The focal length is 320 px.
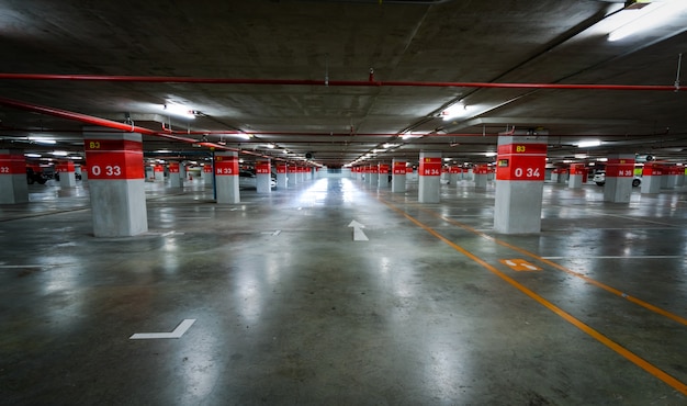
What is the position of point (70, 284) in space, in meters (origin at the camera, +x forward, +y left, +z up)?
(5.77, 4.98, -1.49)

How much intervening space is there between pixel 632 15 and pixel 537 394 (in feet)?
13.2

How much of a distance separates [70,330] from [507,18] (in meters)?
6.50

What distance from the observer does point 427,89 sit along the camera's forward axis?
6223mm

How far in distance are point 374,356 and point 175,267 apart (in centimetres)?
520

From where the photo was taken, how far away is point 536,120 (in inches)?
368

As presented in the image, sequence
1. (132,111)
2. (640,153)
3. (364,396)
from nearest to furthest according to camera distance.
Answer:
1. (364,396)
2. (132,111)
3. (640,153)

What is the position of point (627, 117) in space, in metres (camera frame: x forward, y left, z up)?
(9.27, -8.32, 2.49)

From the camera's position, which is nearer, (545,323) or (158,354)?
(158,354)

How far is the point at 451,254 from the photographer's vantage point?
795cm

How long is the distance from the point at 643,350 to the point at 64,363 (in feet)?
21.1

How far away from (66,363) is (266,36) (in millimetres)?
4283

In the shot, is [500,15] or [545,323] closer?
[500,15]

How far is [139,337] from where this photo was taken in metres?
3.93

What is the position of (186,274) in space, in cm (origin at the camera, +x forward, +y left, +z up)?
(632, 315, -144)

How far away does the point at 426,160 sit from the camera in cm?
2077

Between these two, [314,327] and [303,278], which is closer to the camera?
[314,327]

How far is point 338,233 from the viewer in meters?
10.6

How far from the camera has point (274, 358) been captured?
3477 millimetres

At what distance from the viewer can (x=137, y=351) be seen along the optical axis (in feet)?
11.9

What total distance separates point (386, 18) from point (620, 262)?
7.69 meters

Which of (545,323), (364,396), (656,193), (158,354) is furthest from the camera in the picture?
(656,193)

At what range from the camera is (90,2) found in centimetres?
310
